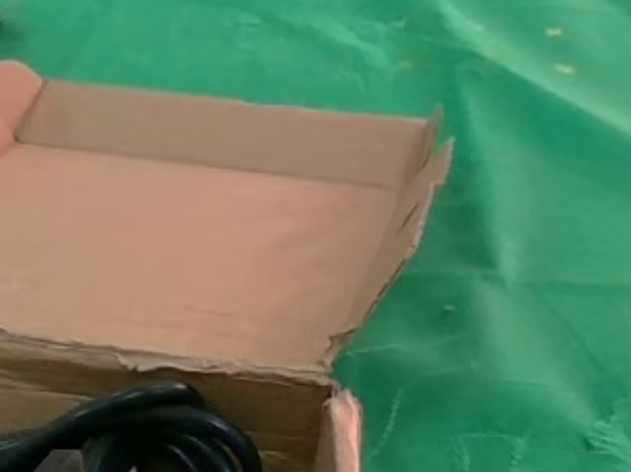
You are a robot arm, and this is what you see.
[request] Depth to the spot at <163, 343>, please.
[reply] 0.287 m
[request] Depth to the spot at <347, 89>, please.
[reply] 0.500 m
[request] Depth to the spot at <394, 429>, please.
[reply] 0.301 m
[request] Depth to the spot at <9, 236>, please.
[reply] 0.362 m
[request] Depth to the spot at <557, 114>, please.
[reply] 0.470 m
